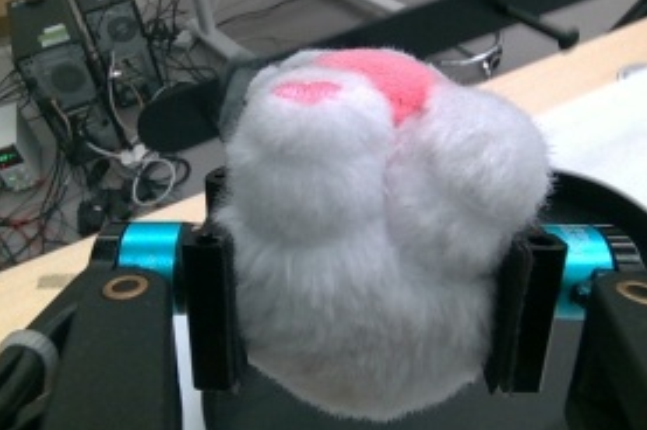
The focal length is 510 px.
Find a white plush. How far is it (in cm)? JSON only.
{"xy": [365, 248], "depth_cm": 7.5}
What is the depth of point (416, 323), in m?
0.076
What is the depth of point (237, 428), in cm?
27.8
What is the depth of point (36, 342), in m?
0.066
